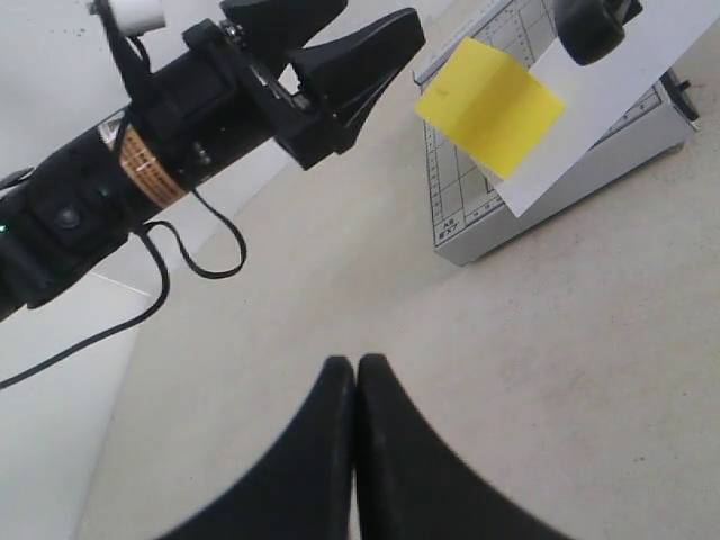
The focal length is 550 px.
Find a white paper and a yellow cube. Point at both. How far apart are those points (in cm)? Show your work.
White paper: pixel (613, 95), depth ≈ 33.8 cm
Yellow cube: pixel (489, 104), depth ≈ 35.1 cm
Gap in the image plane ≈ 7.1 cm
Depth gap = 35.1 − 33.8 = 1.3 cm
Distance = √(gap in the image plane² + depth gap²) = √(7.1² + 1.3²) = 7.2 cm
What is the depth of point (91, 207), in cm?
30.7
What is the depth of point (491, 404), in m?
0.362
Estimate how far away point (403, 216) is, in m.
0.539
